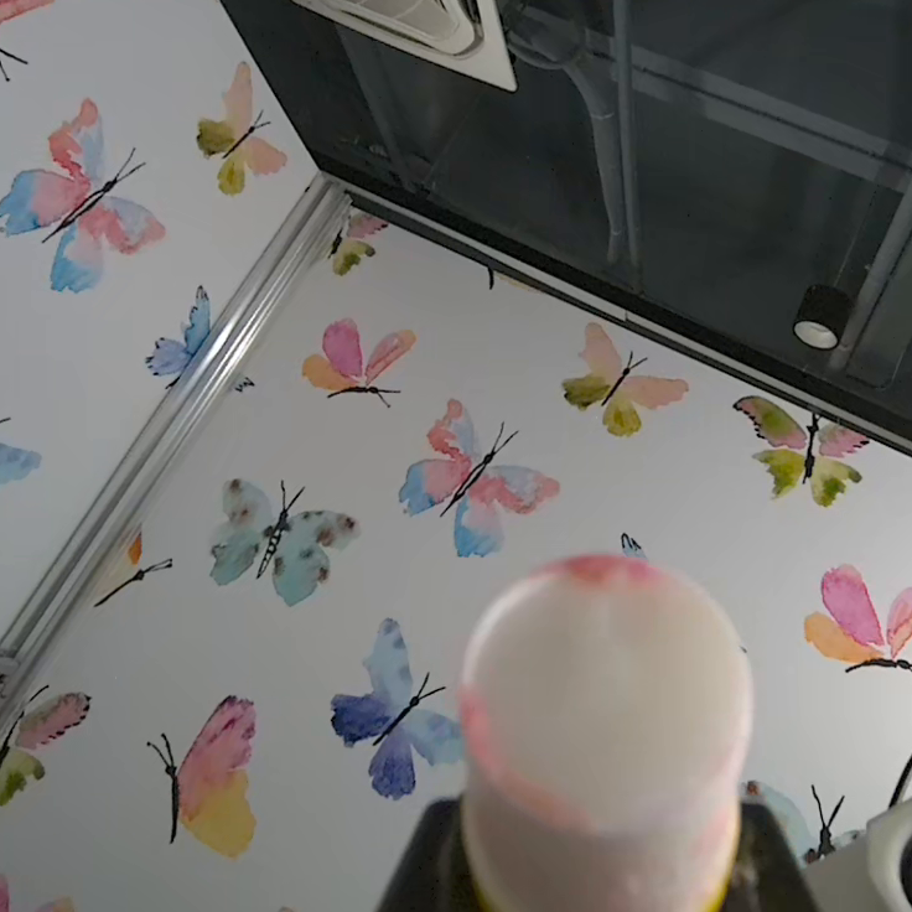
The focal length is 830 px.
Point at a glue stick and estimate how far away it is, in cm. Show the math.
Location: (606, 672)
Endpoints: (462, 824), (737, 824)
Apparent size = 737 − 462 = 275 px
Real size ≈ 2.2 cm
Distance = focal length × real size ÷ apparent size = 830 × 2.2 ÷ 275 = 6.6 cm
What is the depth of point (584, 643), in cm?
6.7
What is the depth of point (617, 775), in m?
0.061
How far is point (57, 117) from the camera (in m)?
0.611
